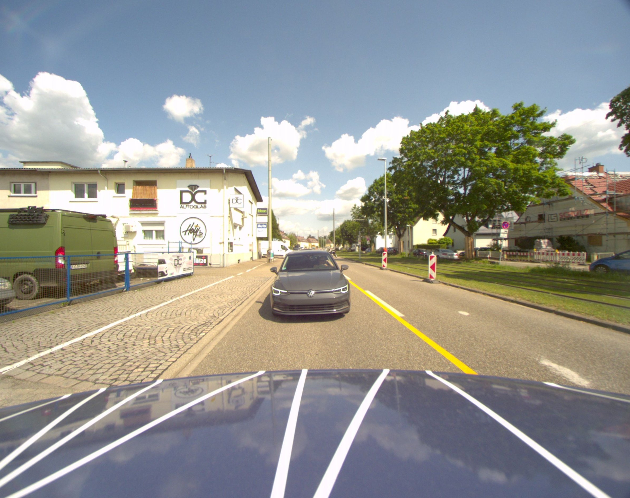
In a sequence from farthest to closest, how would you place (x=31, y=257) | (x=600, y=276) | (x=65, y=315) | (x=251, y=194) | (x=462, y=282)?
(x=251, y=194) > (x=600, y=276) > (x=462, y=282) > (x=31, y=257) > (x=65, y=315)

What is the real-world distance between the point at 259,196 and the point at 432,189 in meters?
17.9

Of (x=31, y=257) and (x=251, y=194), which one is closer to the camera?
(x=31, y=257)

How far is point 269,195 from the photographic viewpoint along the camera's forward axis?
2333 cm

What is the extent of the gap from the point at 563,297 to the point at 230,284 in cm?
1210

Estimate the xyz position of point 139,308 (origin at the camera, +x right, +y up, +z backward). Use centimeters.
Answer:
(-471, -159, -625)

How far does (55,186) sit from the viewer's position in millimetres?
17097

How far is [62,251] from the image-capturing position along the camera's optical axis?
21.2ft

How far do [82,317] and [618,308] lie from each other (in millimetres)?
13561

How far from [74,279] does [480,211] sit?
29020mm

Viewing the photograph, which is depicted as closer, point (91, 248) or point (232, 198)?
point (91, 248)

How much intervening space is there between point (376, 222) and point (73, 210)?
48.2 meters

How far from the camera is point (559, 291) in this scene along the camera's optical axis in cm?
912

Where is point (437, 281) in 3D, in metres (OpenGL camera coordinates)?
(5.51, -1.46, -11.17)

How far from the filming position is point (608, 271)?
11594 millimetres

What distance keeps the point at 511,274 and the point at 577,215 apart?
20.2 meters

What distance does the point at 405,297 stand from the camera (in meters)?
7.80

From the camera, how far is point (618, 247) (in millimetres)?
23798

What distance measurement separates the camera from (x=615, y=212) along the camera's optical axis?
2317cm

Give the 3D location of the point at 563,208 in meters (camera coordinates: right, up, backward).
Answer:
(28.08, 4.58, -28.59)

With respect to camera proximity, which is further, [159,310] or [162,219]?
[162,219]

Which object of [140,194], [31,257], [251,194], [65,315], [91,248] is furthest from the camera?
[251,194]

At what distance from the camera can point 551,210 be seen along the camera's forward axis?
29.9 metres
